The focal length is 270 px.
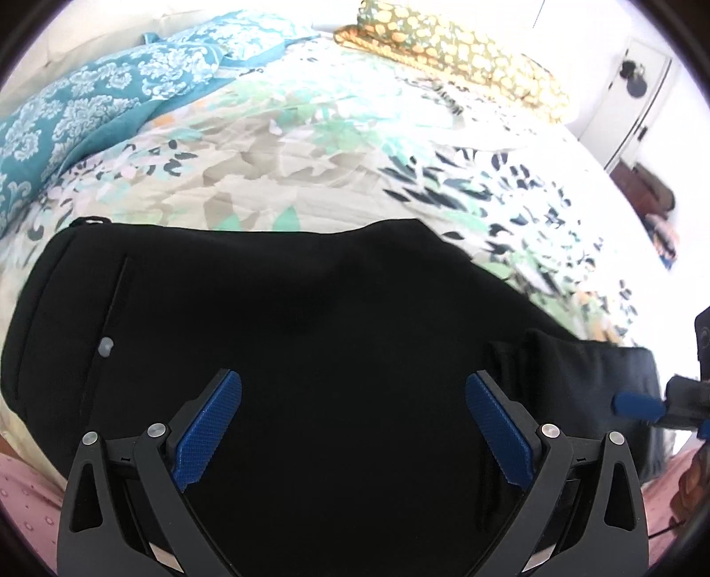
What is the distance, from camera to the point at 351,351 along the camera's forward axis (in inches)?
6.08

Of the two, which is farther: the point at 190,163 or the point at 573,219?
the point at 573,219

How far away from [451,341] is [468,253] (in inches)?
4.59

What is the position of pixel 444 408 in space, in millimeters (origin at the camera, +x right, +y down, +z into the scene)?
(55, 67, 146)

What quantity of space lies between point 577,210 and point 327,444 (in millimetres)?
594

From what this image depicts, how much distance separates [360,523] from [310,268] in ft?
0.511

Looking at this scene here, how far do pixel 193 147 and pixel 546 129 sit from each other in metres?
1.168

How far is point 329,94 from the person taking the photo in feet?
1.355

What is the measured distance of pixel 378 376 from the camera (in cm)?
15.0

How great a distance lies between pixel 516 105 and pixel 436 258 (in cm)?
103.0

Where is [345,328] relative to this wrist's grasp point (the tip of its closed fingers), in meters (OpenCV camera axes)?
(-0.003, -0.014, 0.031)

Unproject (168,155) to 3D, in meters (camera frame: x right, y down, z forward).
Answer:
(-0.233, -0.177, 0.259)

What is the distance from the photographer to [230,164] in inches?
10.39

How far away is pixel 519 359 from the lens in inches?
6.49

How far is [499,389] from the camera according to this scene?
0.279 feet

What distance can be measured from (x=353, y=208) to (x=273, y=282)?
12.4 centimetres

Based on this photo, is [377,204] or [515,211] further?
[515,211]

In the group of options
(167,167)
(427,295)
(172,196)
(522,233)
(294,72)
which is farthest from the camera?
(294,72)

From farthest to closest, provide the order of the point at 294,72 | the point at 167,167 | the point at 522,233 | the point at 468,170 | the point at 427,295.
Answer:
the point at 294,72
the point at 468,170
the point at 522,233
the point at 167,167
the point at 427,295

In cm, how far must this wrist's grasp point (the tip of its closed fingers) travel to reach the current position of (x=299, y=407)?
3.7

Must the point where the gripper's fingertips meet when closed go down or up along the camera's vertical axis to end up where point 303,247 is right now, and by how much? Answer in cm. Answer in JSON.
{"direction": "up", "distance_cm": 6.6}

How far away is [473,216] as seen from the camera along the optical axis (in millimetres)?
293

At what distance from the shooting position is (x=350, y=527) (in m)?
0.104

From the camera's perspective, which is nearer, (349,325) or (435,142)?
(349,325)

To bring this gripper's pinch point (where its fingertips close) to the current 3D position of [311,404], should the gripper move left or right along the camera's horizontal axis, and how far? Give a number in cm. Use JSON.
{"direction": "left", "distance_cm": 2.1}

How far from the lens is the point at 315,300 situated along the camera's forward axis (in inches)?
6.55

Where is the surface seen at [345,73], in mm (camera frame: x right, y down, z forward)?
(-16, -555, 525)
